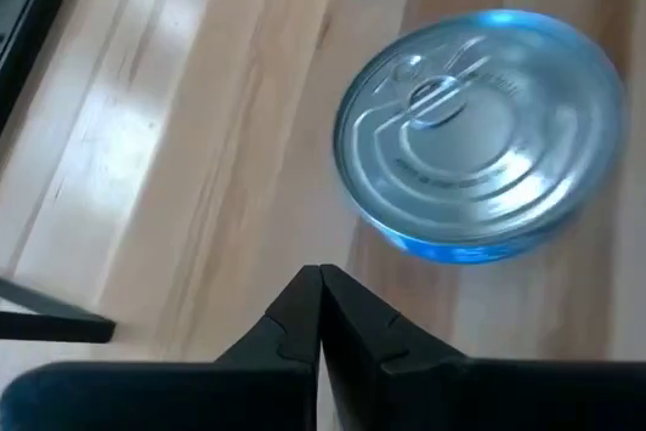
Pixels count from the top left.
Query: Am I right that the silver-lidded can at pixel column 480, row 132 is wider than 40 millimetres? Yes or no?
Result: yes
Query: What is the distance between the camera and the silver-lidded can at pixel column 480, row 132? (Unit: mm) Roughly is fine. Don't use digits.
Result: one hundred twenty-five millimetres
